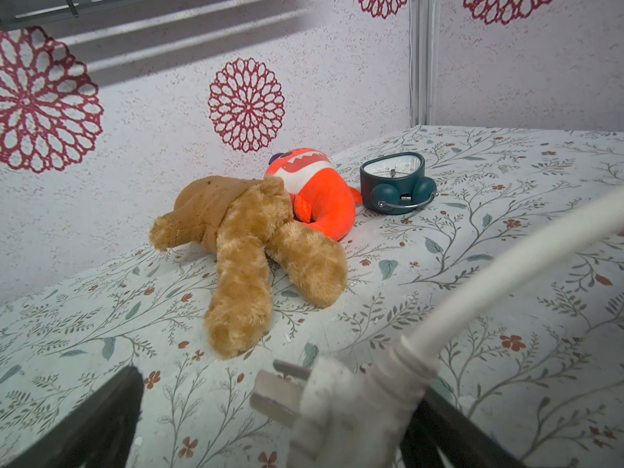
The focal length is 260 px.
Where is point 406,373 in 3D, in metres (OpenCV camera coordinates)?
(0.022, 0.031, 0.067)

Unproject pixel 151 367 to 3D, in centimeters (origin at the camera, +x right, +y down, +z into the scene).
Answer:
(-15.9, 12.3, 23.8)

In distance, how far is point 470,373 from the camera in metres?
0.201

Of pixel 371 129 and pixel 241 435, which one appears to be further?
pixel 371 129

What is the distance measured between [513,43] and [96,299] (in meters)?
0.873

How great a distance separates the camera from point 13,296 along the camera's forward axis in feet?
1.300

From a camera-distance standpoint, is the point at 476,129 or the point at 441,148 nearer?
the point at 441,148

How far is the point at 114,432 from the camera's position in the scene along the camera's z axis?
66mm

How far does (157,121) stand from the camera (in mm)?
442

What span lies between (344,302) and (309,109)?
46.3cm

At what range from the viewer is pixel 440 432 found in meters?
0.082

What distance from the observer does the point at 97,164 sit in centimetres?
41.1

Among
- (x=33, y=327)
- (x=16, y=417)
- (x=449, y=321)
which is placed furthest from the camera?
(x=33, y=327)

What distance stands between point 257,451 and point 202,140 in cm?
48.3

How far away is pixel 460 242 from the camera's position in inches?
12.53

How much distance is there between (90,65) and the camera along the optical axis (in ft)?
1.203

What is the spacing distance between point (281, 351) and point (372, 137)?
613 millimetres

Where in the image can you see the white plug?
[342,413]
